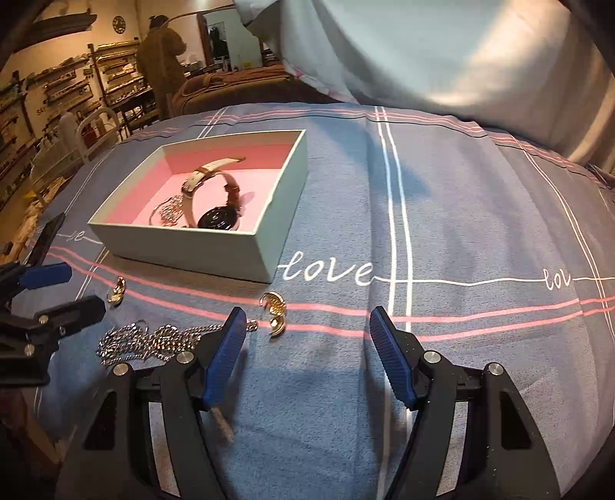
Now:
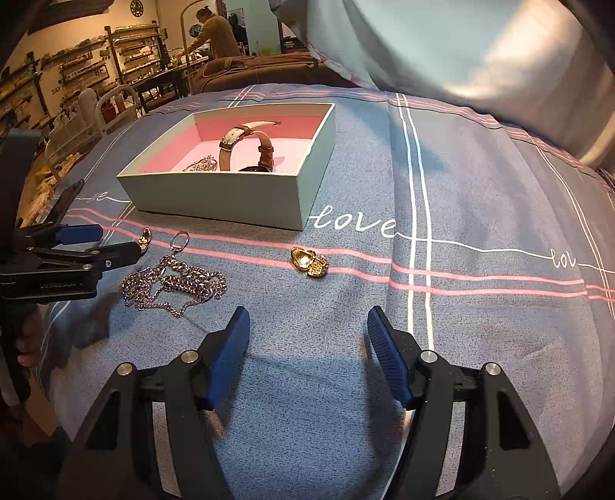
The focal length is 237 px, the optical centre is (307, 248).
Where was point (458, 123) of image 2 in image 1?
[441, 135]
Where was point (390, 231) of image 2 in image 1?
[366, 278]
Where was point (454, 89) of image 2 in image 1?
[437, 97]
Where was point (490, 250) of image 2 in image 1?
[478, 283]
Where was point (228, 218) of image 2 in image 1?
[195, 270]
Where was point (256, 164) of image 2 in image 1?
[224, 203]
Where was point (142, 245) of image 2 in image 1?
[116, 296]
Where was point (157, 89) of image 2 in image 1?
[140, 107]
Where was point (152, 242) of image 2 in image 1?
[127, 292]
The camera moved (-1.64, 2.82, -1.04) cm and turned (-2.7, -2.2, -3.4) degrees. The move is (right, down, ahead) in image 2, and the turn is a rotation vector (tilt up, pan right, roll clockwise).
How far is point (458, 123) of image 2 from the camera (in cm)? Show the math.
Match in image 1: (441, 135)
Lens distortion: too large to triangulate
Depth by eye: about 28.8 cm
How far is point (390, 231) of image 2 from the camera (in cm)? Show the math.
Match in image 1: (366, 278)
Lens distortion: small
Corrected for the turn = (366, 278) rotated by (2.7, 2.2, 3.4) degrees = (374, 271)
Parallax in y = 271 - 231 = 40 px
Pixels from centre = 271 - 248 = 23 px
Depth = (focal length * move down - pixels from centre * move ahead) / parallax = (237 * 2.82 - 23 * (-1.04)) / 40 = (668.34 - (-23.92)) / 40 = 692.26 / 40 = 17.3 cm
